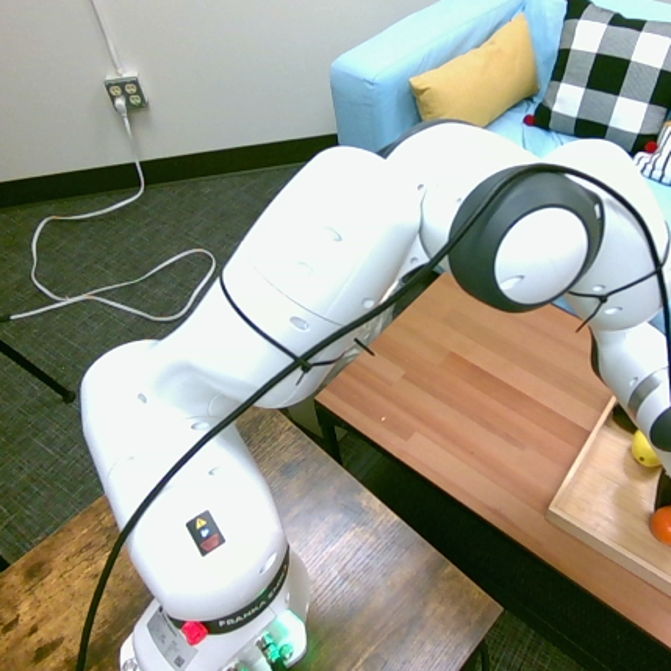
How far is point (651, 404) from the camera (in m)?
0.69
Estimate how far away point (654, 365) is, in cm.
70.9
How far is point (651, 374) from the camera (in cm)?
70.4
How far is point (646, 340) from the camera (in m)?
0.74
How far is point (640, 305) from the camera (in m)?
0.53
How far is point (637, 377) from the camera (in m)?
0.71
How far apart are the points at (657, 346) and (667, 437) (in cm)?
11.0
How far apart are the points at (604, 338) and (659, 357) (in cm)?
6.4
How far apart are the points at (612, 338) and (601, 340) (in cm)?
1.3
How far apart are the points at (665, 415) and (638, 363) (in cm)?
7.1
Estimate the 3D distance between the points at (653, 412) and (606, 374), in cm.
8.3
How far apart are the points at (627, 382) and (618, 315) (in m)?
0.22
